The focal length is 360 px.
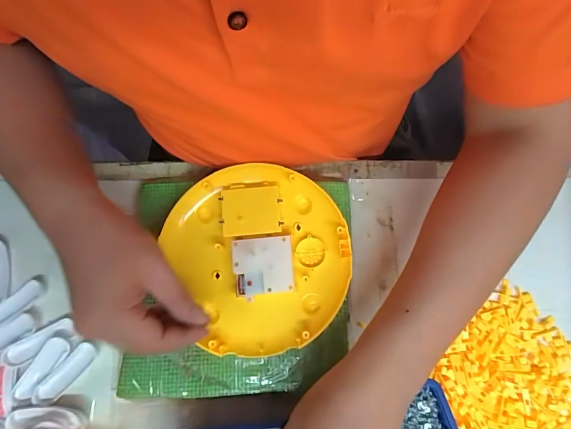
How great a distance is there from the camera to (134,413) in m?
0.371

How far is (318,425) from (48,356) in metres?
0.287

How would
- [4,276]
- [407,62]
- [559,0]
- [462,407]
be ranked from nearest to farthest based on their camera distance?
[559,0]
[407,62]
[462,407]
[4,276]

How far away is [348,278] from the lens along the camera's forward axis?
1.116ft

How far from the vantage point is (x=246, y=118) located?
306mm

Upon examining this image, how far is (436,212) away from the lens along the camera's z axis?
29.3 centimetres

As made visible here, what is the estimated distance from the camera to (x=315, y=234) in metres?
0.366

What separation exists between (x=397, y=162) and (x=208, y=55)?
0.247m

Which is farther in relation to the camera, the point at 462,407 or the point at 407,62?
the point at 462,407

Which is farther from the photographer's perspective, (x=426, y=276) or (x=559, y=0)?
(x=426, y=276)

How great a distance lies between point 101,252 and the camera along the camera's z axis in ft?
0.893

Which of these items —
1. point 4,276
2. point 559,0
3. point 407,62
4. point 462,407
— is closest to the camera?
point 559,0

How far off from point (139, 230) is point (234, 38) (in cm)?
16.2

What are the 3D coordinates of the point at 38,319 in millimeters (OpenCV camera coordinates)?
(-252, 108, 390)

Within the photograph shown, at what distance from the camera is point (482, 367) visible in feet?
1.124

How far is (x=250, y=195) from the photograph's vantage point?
0.364m

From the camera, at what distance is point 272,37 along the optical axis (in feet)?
0.738

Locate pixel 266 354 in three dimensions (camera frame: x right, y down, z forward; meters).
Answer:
(-0.018, 0.133, 0.343)

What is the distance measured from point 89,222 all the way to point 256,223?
0.459ft

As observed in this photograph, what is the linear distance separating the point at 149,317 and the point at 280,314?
131 millimetres

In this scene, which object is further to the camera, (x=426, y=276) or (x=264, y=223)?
(x=264, y=223)

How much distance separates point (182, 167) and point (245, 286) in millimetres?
166

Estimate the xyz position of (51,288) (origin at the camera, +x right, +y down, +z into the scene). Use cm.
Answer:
(-24.5, 7.9, 39.9)
